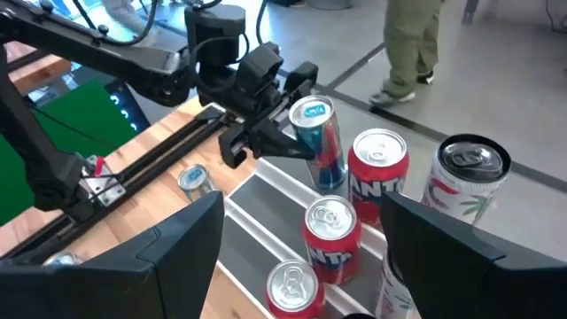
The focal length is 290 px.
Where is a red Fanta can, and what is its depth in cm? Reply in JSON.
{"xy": [379, 173], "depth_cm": 29.7}
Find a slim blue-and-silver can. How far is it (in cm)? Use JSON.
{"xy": [314, 142], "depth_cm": 33.2}
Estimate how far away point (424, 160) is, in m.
1.59
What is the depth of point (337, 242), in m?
0.29
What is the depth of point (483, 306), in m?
0.06
